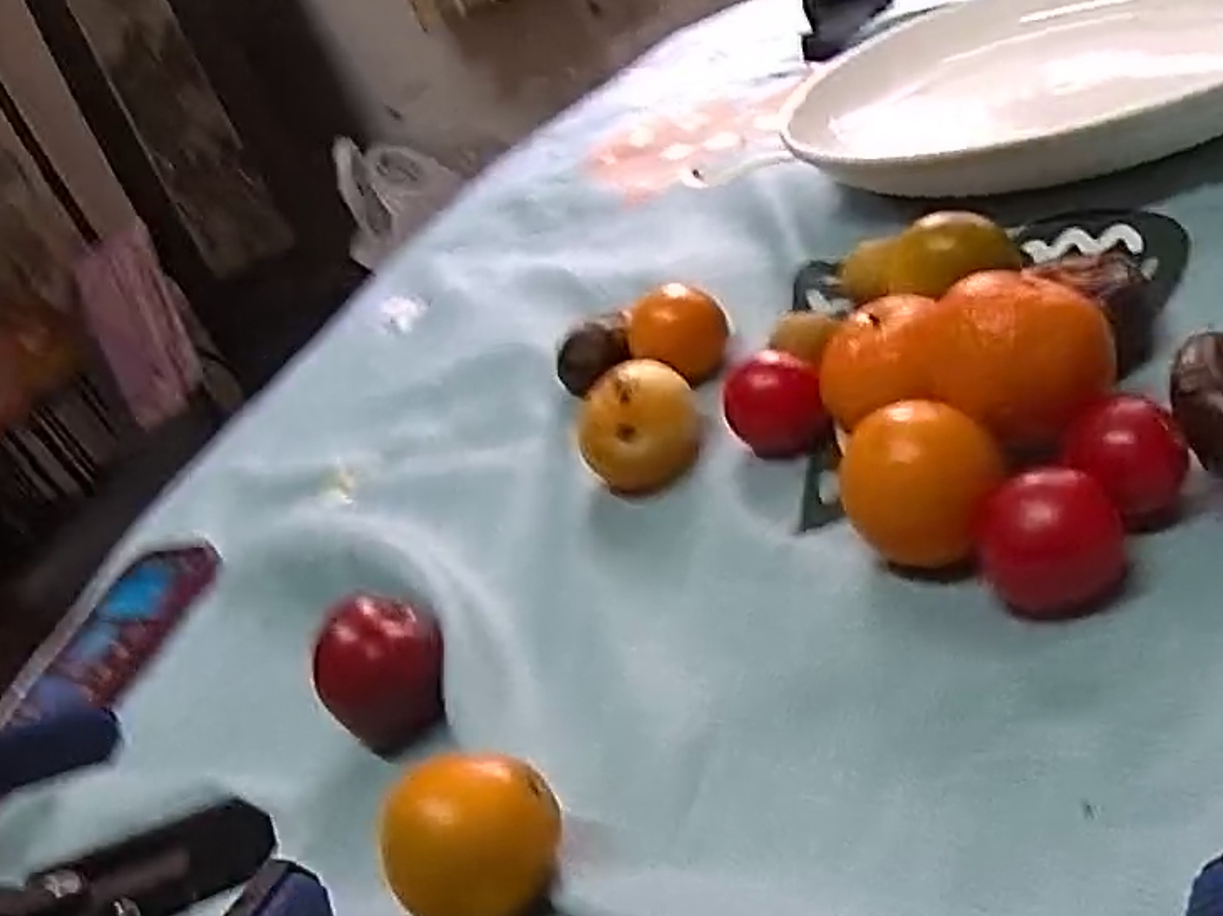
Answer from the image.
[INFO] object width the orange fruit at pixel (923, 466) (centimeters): 3
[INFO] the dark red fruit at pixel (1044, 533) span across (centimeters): 3
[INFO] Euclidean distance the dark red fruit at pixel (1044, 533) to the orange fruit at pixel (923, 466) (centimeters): 3
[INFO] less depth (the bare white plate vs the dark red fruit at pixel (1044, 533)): dark red fruit
